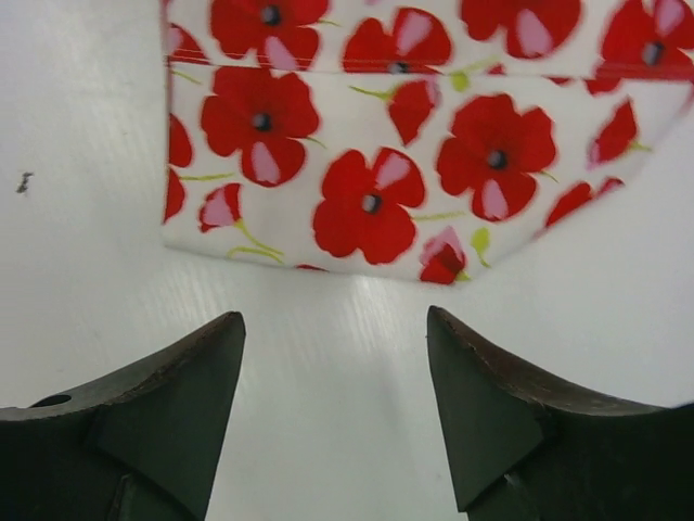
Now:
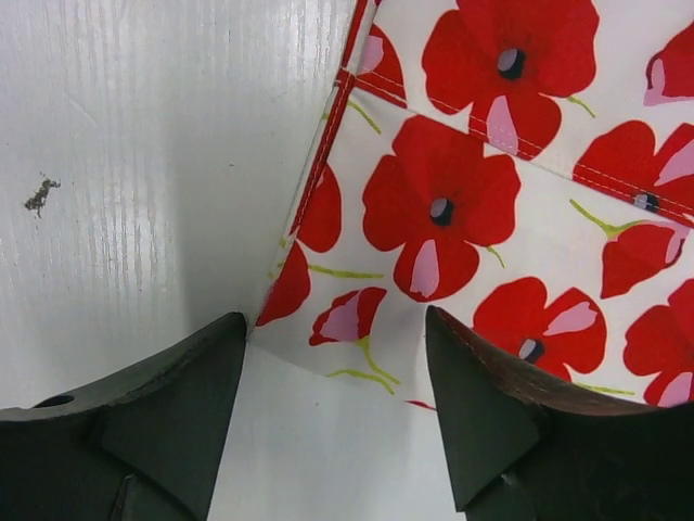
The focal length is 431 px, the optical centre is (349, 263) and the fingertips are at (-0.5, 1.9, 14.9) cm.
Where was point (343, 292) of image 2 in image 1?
[210, 190]
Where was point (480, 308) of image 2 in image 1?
[324, 184]
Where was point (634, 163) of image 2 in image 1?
[379, 45]
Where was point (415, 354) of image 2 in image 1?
[285, 228]
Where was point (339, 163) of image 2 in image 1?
[178, 110]
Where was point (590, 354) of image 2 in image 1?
[415, 192]
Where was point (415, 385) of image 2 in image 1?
[297, 253]
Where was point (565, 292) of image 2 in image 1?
[377, 152]
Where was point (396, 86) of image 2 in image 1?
[198, 53]
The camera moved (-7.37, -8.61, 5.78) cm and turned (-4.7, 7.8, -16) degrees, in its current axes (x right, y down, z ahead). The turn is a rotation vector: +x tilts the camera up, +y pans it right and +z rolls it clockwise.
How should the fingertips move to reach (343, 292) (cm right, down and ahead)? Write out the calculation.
Match in image 1: (210, 190)
Lens distortion: small
Without the rotation = (210, 190) rotated by (4.7, -7.8, 16) degrees = (172, 102)
Parallax in y = 102 - 292 = -190 px
Pixels from centre = 102 - 263 = -161 px
Depth = (focal length * move down - pixels from centre * move ahead) / parallax = (431 * (-8.61) - (-161) * 5.78) / (-190) = (-3710.91 - (-930.58)) / (-190) = -2780.33 / (-190) = 14.6 cm
Right of the camera = (x - centre x) * depth / focal length = (343 - 349) * 14.6 / 431 = -0.2 cm
Down from the camera = (y - centre y) * depth / focal length = (292 - 263) * 14.6 / 431 = 1.0 cm
From the fingertips = (right, down, depth) - fingertips = (-0.2, 1.0, 14.6) - (-0.5, 1.9, 14.9) = (0.3, -0.9, -0.3) cm
Is that point where the fingertips would close? maybe
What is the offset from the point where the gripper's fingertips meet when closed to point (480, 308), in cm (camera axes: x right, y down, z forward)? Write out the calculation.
Match in image 1: (324, 184)
Lens distortion: small
Without the rotation = (324, 184) rotated by (4.7, -7.8, 16) degrees = (293, 134)
Parallax in x = 293 - 480 = -187 px
Pixels from centre = 293 - 349 = -56 px
Depth = (focal length * move right - pixels from centre * move ahead) / parallax = (431 * (-7.37) - (-56) * 5.78) / (-187) = (-3176.47 - (-323.68)) / (-187) = -2852.79 / (-187) = 15.3 cm
Right of the camera = (x - centre x) * depth / focal length = (480 - 349) * 15.3 / 431 = 4.7 cm
Down from the camera = (y - centre y) * depth / focal length = (308 - 263) * 15.3 / 431 = 1.6 cm
From the fingertips = (right, down, depth) - fingertips = (4.7, 1.6, 15.3) - (-0.5, 1.9, 14.9) = (5.2, -0.3, 0.4) cm
Is that point where the fingertips would close? no
